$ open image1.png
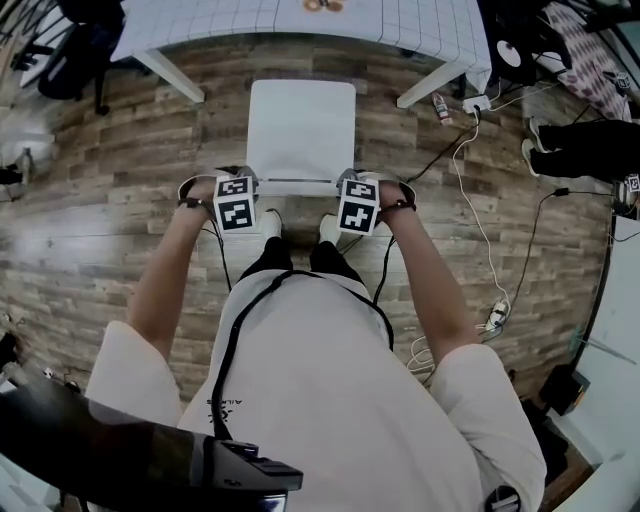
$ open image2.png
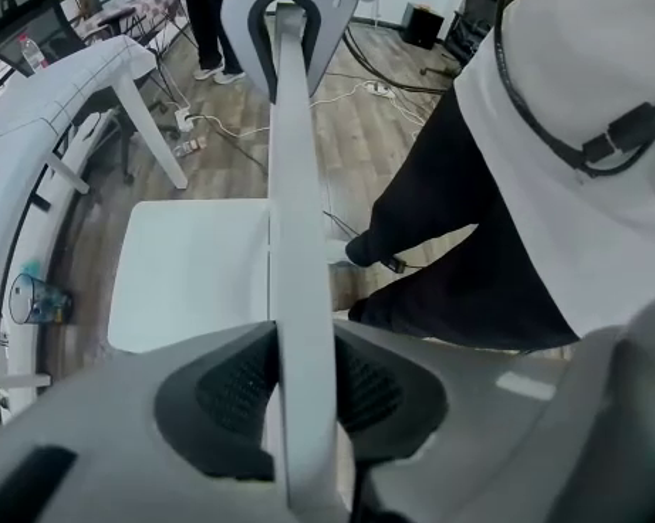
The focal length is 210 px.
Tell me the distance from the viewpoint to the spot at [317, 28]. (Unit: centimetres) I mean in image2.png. 10.5 cm
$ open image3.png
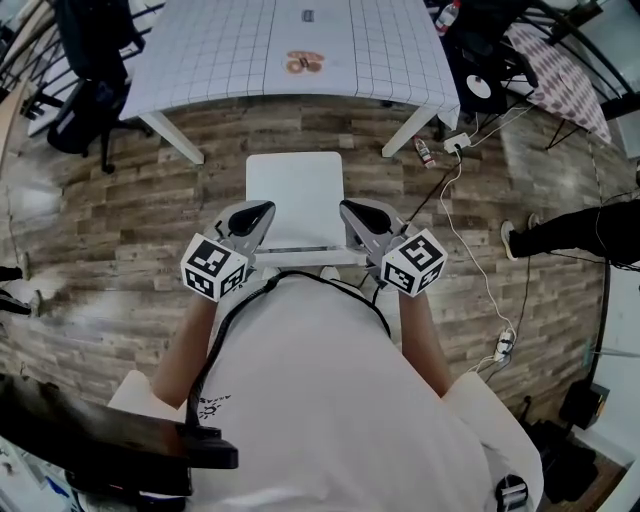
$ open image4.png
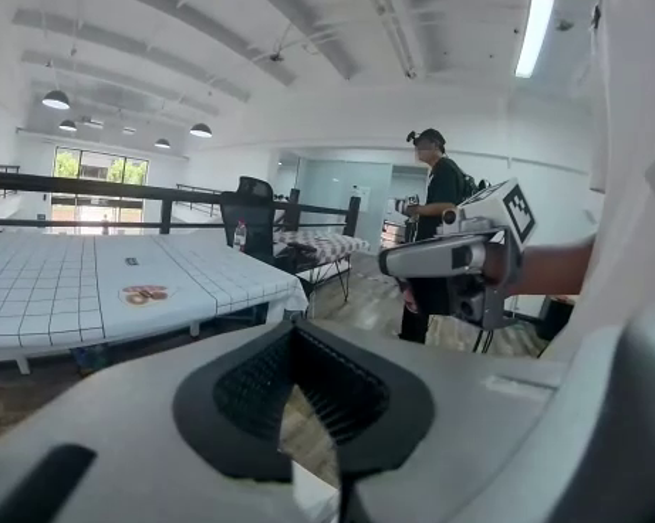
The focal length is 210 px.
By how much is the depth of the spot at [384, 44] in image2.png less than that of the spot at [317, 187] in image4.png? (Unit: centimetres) 327.3 cm
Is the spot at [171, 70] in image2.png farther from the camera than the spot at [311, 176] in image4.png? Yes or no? no
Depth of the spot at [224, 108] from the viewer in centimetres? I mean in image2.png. 110.2 cm
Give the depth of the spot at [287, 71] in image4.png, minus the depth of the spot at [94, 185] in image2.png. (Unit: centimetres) 238.4 cm
